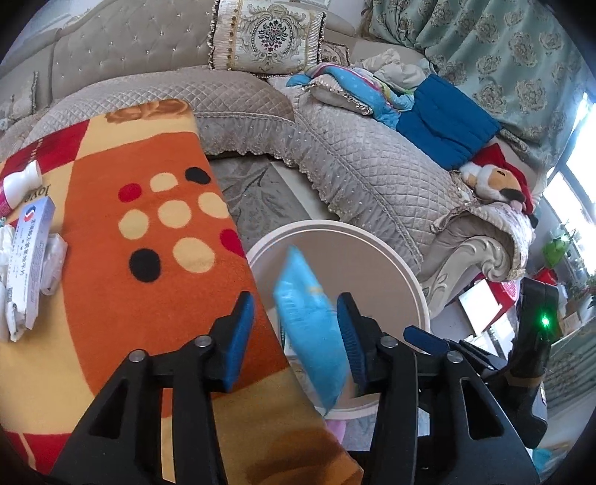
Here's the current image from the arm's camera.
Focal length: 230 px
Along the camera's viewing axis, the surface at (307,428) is 114mm out.
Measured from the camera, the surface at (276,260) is 330mm away.
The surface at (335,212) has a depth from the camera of 864mm.
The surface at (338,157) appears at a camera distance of 800mm.
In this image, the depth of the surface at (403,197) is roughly 600mm.
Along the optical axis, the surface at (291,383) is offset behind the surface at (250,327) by 27mm.
